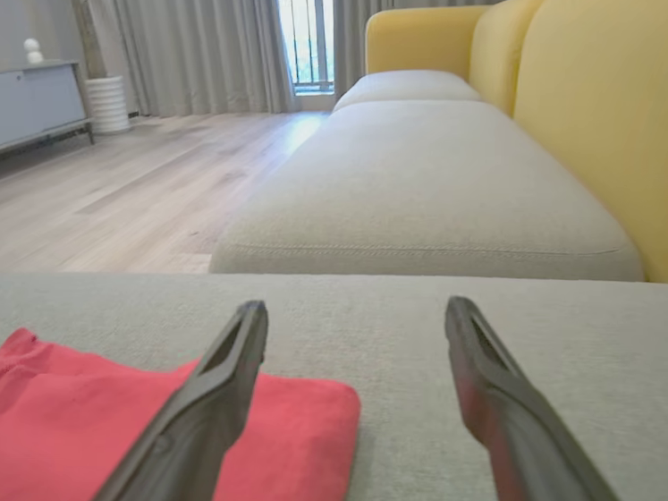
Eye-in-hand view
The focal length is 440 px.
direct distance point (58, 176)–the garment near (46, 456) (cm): 241.1
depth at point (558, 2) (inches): 43.5
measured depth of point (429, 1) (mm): 3151
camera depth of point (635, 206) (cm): 57.6
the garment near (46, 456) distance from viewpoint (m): 0.180
